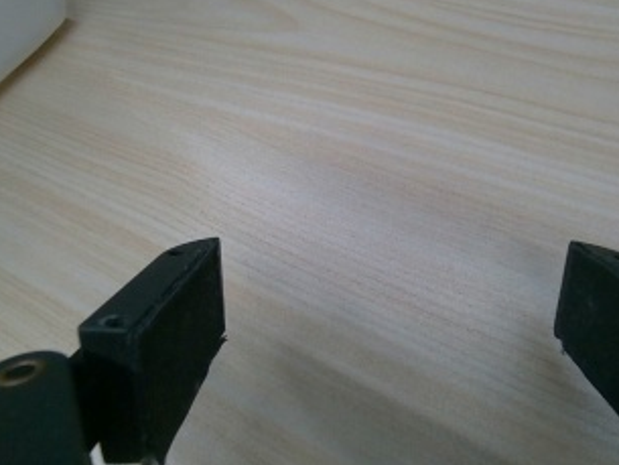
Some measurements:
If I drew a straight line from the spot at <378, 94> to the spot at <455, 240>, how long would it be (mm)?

It's about 66 mm.

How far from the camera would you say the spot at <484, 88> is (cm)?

About 15.7 cm.

